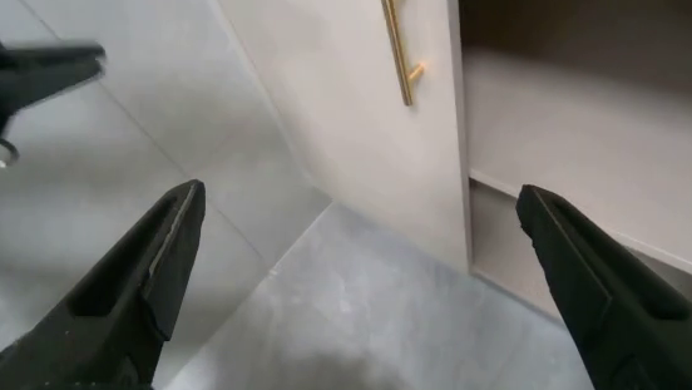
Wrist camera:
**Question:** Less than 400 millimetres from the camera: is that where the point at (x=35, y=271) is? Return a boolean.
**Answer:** false

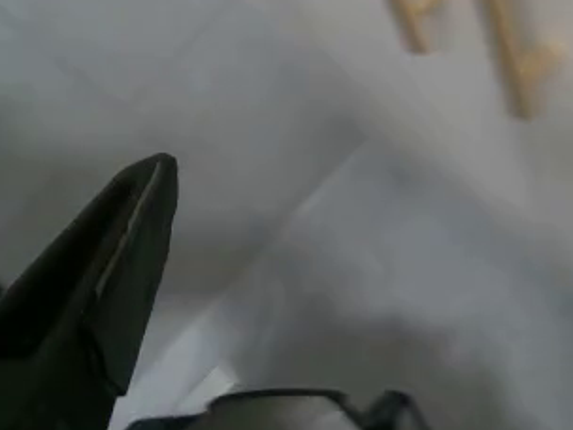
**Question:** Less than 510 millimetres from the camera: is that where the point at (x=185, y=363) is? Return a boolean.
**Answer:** false

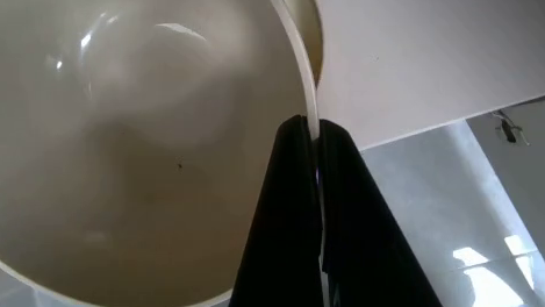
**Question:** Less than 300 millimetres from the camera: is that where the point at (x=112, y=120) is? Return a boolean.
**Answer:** true

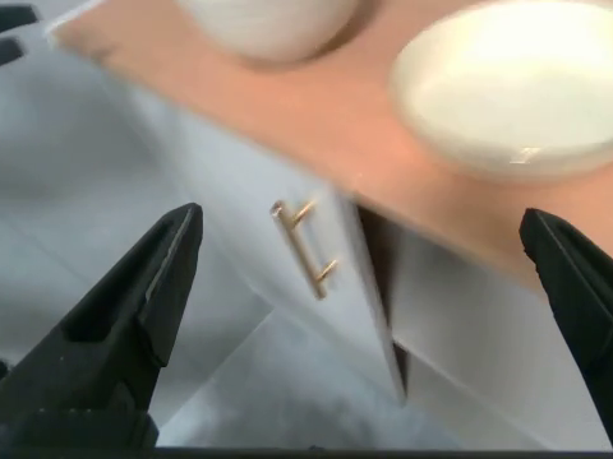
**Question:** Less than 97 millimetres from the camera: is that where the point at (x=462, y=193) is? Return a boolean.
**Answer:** false

